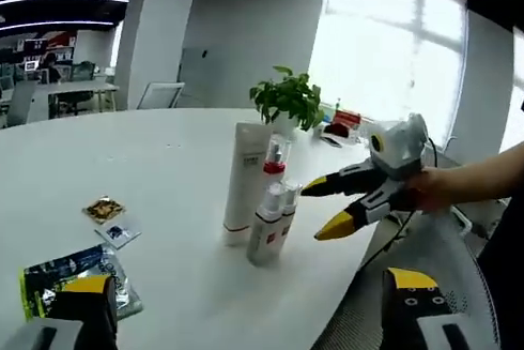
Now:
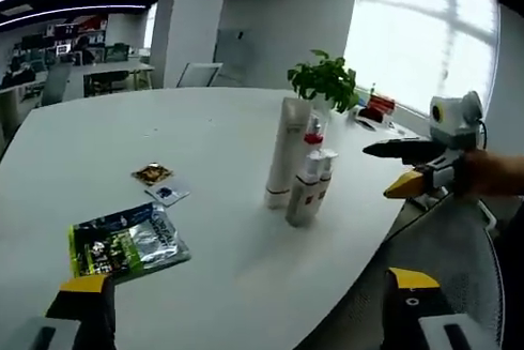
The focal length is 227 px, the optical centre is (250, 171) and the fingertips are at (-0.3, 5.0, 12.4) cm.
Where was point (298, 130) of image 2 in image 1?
[256, 159]
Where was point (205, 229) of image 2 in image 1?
[159, 273]
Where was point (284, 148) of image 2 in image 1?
[241, 180]
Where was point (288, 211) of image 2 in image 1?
[249, 248]
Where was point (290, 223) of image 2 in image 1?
[251, 262]
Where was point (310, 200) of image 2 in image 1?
[272, 238]
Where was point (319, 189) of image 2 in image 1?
[282, 225]
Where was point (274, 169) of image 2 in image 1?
[230, 204]
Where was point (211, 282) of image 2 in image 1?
[166, 335]
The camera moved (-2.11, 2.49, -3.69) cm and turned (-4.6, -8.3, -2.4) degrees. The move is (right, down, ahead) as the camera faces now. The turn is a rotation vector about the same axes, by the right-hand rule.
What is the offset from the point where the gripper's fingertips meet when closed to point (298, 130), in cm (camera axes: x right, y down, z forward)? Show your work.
Same point in image 1: (256, 159)
Lens distortion: too large to triangulate
Depth ≈ 33.1 cm
Right of the camera ≈ 7.3 cm
Down from the camera ≈ -6.2 cm
From the fingertips = (right, down, depth) - fingertips = (7.3, -6.2, 33.1) - (-0.3, 5.0, 12.4) = (7.6, -11.2, 20.7) cm
Between the fingers? no
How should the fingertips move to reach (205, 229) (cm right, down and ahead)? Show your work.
Same point in image 1: (159, 273)
Lens distortion: too large to triangulate
Depth ≈ 32.0 cm
Right of the camera ≈ -6.5 cm
Down from the camera ≈ 8.5 cm
From the fingertips = (right, down, depth) - fingertips = (-6.5, 8.5, 32.0) - (-0.3, 5.0, 12.4) = (-6.2, 3.5, 19.6) cm
Between the fingers? no
